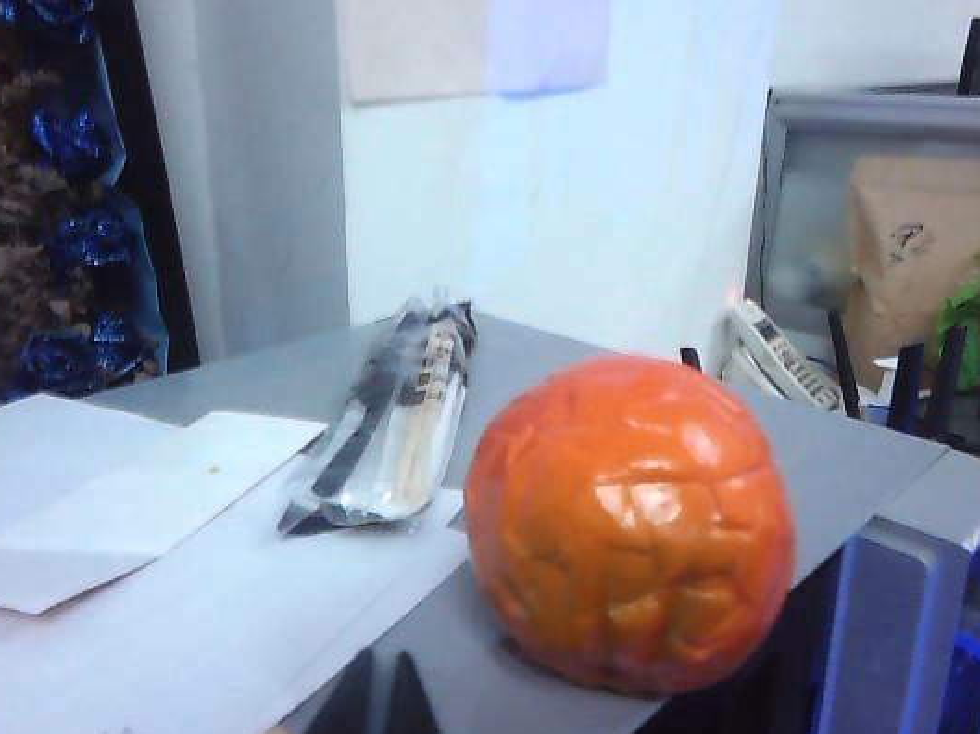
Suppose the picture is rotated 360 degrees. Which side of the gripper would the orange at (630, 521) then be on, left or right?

right

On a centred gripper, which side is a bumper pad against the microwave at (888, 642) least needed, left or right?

left

